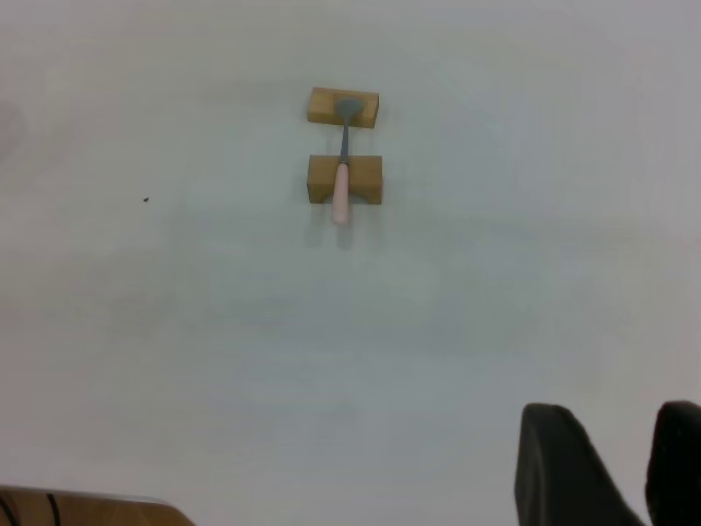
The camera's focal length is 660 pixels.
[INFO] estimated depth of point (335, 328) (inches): 20
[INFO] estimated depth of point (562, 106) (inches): 23
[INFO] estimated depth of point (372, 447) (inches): 18
